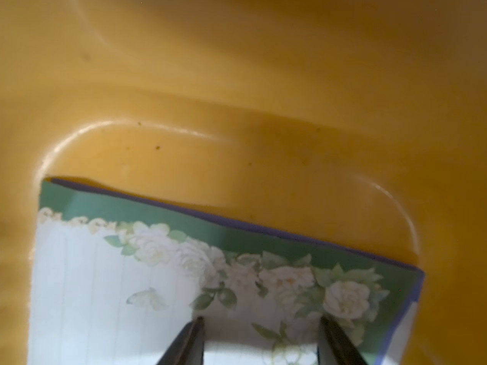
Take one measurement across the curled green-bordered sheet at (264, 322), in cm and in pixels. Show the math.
Physical size ~ 13.0 cm
Endpoints: (30, 300), (408, 336)
Apparent size = sqrt((408 - 30)**2 + (336 - 300)**2) = 380 px
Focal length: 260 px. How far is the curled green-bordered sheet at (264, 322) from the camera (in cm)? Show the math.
Depth = focal length * physical size / apparent size = 260 * 13.0 / 380 = 8.9 cm
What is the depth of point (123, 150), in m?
0.080
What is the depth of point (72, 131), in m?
0.078
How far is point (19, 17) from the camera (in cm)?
6.4
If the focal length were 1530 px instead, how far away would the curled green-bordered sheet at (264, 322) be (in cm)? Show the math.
Depth = focal length * physical size / apparent size = 1530 * 13.0 / 380 = 52.3 cm
